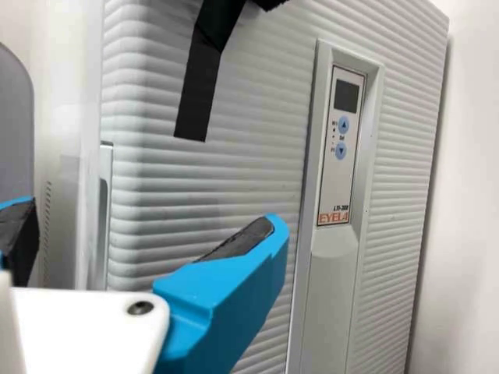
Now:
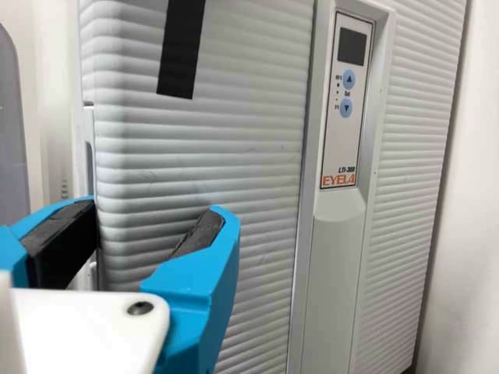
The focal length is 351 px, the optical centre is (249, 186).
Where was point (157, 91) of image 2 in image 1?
[174, 134]
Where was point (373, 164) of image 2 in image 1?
[364, 203]
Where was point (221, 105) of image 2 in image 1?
[231, 147]
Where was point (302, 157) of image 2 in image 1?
[301, 196]
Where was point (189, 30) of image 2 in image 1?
[205, 80]
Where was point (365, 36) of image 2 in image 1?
[358, 87]
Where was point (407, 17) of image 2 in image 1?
[394, 71]
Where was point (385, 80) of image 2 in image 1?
[375, 126]
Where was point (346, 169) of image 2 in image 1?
[340, 207]
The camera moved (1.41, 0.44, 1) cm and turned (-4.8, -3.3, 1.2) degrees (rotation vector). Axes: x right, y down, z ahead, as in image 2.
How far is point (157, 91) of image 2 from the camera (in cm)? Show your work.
Match in image 1: (174, 134)
Lens distortion: small
With the camera's turn undone = (174, 134) rotated by (4.8, 3.3, -1.2) degrees = (193, 106)
Disparity in x = 193 − 157 = 36 px
Pixels from centre = 193 − 249 = -56 px
Depth = (focal length × move right − pixels from centre × move ahead) / disparity = (351 × 1.41 − (-56) × 1) / 36 = (494.91 − (-56)) / 36 = 550.91 / 36 = 15.3 cm
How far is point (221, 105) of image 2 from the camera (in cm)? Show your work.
Match in image 1: (231, 147)
Lens distortion: small
With the camera's turn undone = (231, 147) rotated by (4.8, 3.3, -1.2) degrees = (250, 117)
Disparity in x = 250 − 221 = 29 px
Pixels from centre = 250 − 249 = 1 px
Depth = (focal length × move right − pixels from centre × move ahead) / disparity = (351 × 1.41 − 1 × 1) / 29 = (494.91 − 1) / 29 = 493.91 / 29 = 17.0 cm
